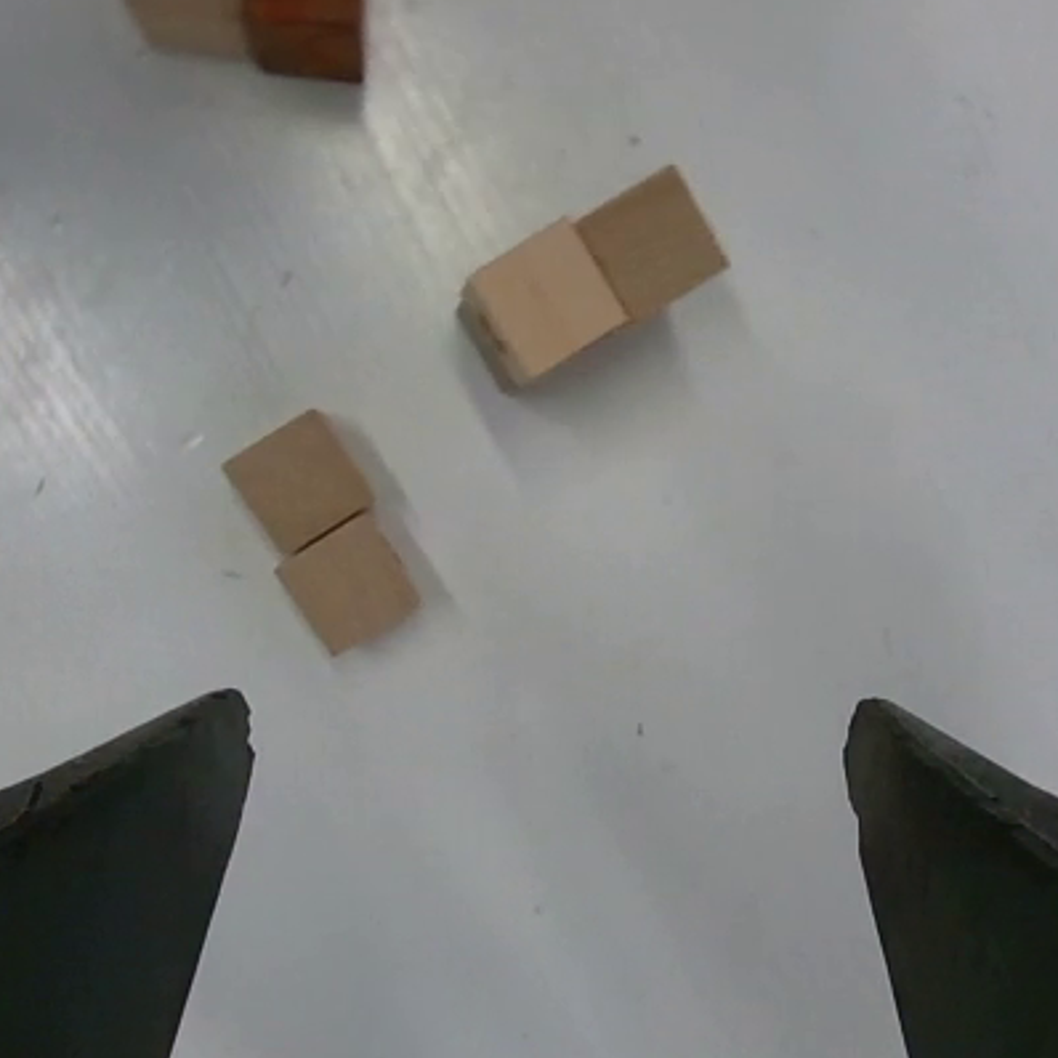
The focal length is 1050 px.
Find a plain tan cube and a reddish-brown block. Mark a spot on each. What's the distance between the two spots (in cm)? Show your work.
Plain tan cube: pixel (352, 588), depth ≈ 29.2 cm
Reddish-brown block: pixel (304, 9), depth ≈ 26.2 cm
Gap across the image ≈ 14.7 cm
Depth gap = 29.2 − 26.2 = 3.0 cm
Straight-line distance = √(gap across the image² + depth gap²) = √(14.7² + 3.0²) = 15.0 cm
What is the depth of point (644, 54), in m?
0.32
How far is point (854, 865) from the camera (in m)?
0.36
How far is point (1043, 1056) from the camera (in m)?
0.09
